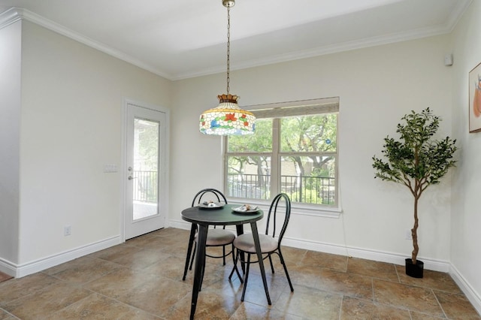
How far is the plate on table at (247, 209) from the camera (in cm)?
243.4
